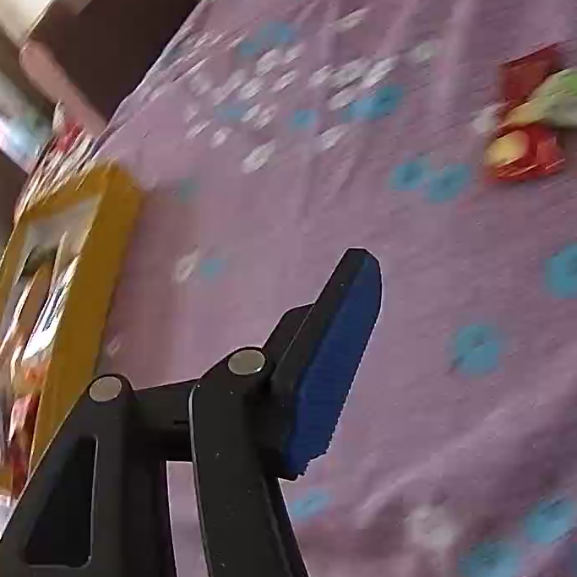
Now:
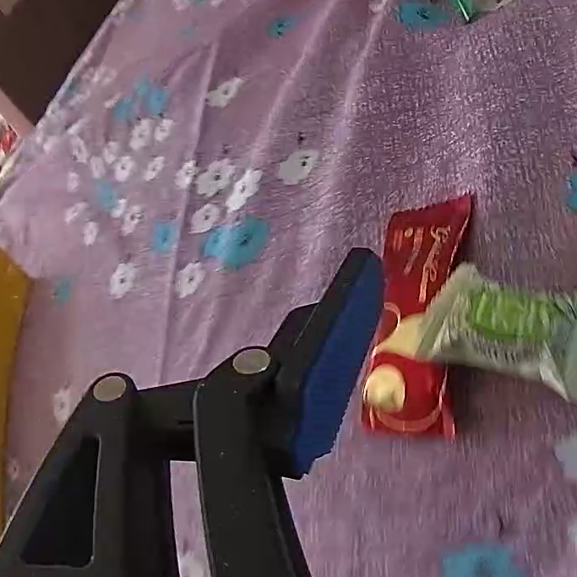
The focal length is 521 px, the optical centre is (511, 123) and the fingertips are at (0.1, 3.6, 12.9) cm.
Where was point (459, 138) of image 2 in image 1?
[546, 18]
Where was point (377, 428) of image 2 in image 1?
[499, 178]
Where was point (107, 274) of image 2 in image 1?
[238, 160]
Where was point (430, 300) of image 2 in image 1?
[535, 92]
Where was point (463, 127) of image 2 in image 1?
[548, 12]
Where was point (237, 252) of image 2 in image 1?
[376, 109]
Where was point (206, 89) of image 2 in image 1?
[333, 20]
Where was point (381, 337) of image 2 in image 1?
[500, 121]
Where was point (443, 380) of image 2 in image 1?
[546, 138]
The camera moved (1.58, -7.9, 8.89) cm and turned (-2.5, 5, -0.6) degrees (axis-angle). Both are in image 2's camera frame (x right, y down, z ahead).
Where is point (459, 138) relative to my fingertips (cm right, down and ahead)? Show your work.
Same point in image 1: (546, 18)
Lens distortion: small
Corrected for the turn = (546, 18) rotated by (2.5, -5, 0.6) degrees = (502, -6)
Disparity in y = -6 - 138 = -144 px
Pixels from centre = -6 - 123 = -129 px
Depth = (focal length * move down - pixels from centre * move ahead) / disparity = (521 * (-7.9) - (-129) * 8.89) / (-144) = (-4115.9 - (-1146.81)) / (-144) = -2969.09 / (-144) = 20.6 cm
Right of the camera = (x - centre x) * depth / focal length = (459 - 511) * 20.6 / 521 = -2.1 cm
Down from the camera = (y - centre y) * depth / focal length = (138 - 123) * 20.6 / 521 = 0.6 cm
From the fingertips = (right, down, depth) - fingertips = (-2.1, 0.6, 20.6) - (0.1, 3.6, 12.9) = (-2.2, -3.0, 7.7) cm
Would closing now pinch that exact spot? no
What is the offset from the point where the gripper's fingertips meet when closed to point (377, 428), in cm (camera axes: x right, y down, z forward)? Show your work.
Same point in image 1: (499, 178)
Lens distortion: too large to triangulate
Depth by eye: about 13.7 cm
Right of the camera: about -4.1 cm
Down from the camera: about 9.4 cm
From the fingertips = (right, down, depth) - fingertips = (-4.1, 9.4, 13.7) - (0.1, 3.6, 12.9) = (-4.2, 5.8, 0.8) cm
Would closing now pinch that exact spot? no
